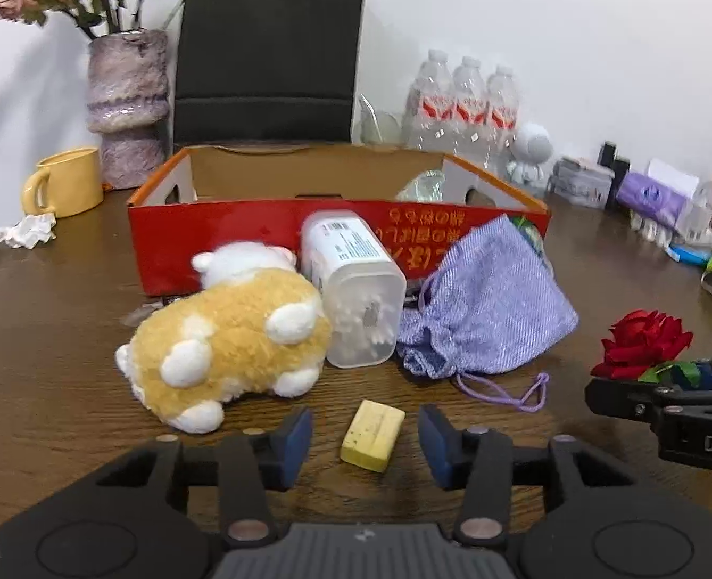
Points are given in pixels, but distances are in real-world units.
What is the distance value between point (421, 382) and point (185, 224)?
0.18m

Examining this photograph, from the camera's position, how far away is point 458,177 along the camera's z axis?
0.46 metres

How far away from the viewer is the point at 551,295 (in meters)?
0.26

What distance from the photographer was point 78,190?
1.370ft

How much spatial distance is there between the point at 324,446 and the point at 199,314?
84mm

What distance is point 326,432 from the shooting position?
184 mm

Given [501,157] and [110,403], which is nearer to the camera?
[110,403]

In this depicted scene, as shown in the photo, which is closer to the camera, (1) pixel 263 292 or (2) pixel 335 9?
(1) pixel 263 292

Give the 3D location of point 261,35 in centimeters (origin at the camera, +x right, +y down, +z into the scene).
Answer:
(-13.0, -34.9, 45.4)

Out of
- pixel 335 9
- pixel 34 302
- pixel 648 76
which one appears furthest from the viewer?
pixel 648 76

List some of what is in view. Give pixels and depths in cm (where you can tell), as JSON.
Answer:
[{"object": "purple drawstring pouch", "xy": [486, 306], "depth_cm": 25.2}, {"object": "crumpled tissue", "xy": [17, 231]}, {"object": "black paper bag", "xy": [267, 60], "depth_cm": 47.2}, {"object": "yellow mug", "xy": [65, 183], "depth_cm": 40.0}, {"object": "yellow-and-white plush toy", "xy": [225, 348], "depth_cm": 16.4}, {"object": "small yellow block", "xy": [372, 434], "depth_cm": 16.8}]

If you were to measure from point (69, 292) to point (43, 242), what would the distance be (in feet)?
0.52

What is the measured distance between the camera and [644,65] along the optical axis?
0.62 meters

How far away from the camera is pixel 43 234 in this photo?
0.34 m

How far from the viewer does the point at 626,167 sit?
0.66m

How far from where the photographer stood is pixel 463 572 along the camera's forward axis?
46mm

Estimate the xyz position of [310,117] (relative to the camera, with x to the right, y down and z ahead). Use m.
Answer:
(-0.064, -0.242, 0.519)

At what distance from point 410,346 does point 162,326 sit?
0.13 m
